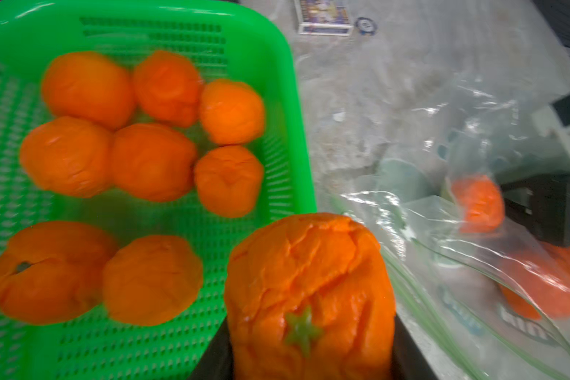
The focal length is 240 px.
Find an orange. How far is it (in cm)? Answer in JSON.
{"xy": [307, 274], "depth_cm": 7.2}
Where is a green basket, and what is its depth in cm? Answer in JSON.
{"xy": [113, 0], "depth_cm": 21.6}
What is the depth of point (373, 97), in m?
0.366
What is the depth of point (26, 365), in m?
0.190
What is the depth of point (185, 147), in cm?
22.7
